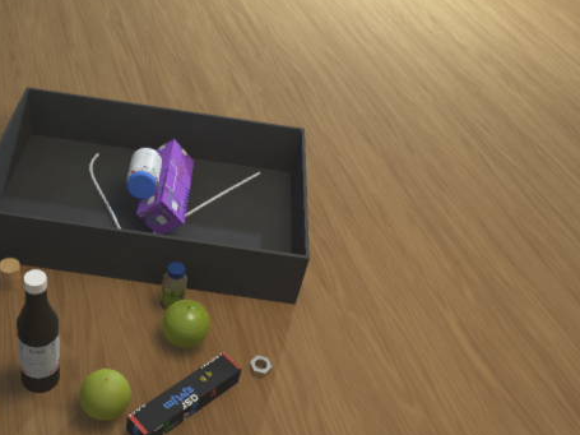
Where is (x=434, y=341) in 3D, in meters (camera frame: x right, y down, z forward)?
(0.258, 0.224, 1.334)

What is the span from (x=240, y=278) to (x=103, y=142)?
1.668ft

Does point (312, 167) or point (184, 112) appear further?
point (312, 167)

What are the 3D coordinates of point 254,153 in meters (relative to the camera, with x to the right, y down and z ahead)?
(-0.080, -0.141, 1.588)

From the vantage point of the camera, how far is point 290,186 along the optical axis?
5.199 ft

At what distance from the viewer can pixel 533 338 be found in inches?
54.79

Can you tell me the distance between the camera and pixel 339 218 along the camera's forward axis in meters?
1.54

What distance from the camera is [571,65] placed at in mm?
2308

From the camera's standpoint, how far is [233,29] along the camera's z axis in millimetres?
2092

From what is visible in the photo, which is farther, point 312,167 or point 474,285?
point 312,167

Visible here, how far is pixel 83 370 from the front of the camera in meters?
1.12

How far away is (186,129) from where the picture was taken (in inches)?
60.76

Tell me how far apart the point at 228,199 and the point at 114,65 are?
577mm

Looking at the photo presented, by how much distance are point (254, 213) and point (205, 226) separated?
11.5 centimetres

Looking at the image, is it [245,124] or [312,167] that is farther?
[312,167]

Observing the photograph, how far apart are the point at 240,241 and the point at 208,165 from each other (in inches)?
9.71

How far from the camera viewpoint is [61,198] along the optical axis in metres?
1.41
